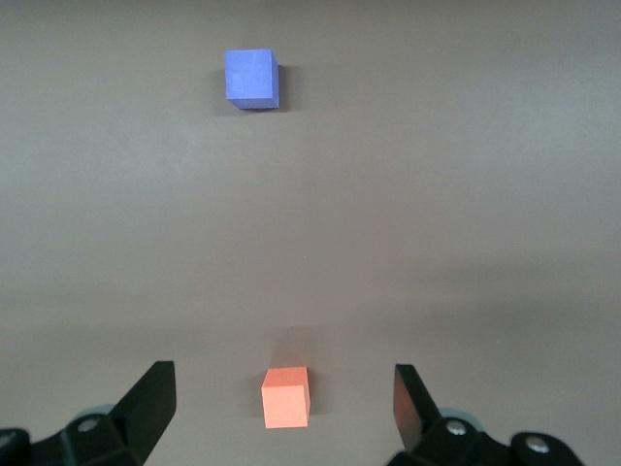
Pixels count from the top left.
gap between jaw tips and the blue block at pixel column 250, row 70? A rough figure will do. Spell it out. four hundred twelve millimetres
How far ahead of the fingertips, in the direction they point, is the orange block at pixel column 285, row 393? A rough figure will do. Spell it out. three hundred forty-one millimetres
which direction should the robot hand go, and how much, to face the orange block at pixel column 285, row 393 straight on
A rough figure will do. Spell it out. left by twenty-four millimetres, down by two hundred five millimetres
